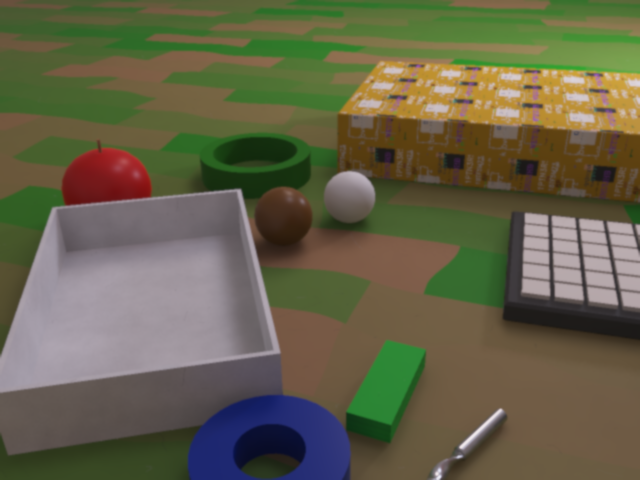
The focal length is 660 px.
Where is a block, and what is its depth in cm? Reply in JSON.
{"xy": [386, 391], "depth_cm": 33.2}
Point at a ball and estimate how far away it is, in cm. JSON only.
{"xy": [349, 197], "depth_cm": 49.6}
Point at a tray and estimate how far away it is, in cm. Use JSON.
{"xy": [134, 317], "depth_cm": 40.7}
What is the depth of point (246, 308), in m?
0.414
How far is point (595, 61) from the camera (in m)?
0.955
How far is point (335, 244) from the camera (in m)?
0.491
